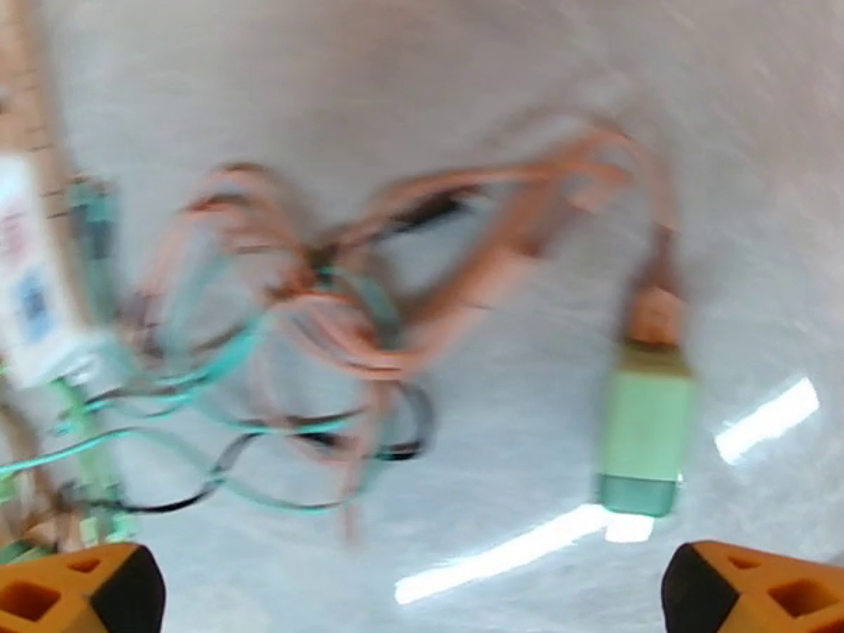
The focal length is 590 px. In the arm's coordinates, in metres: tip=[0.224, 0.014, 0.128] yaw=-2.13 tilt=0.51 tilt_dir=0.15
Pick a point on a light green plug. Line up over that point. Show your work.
Light green plug: pixel (647, 432)
Where the gripper would land: (536, 378)
Gap right in the image: about 0.040 m
Gap up in the image: about -0.005 m
Image right, in the arm's axes = (cos(yaw), sin(yaw)) = (cos(-2.13), sin(-2.13)) = (-0.531, -0.848)
Image up, in the arm's axes = (-sin(yaw), cos(yaw)) = (0.848, -0.531)
Move = gap right * image right + gap up * image up = 0.040 * (-0.531, -0.848) + (-0.005) * (0.848, -0.531) = (-0.025, -0.031) m
Target = tip + move = (0.224, 0.014) + (-0.025, -0.031) = (0.199, -0.017) m
Distance to move = sqrt((-0.025)^2 + (-0.031)^2) = 0.040 m
Lined up to begin with (within 0.02 m)? 0.040 >= 0.02, so no
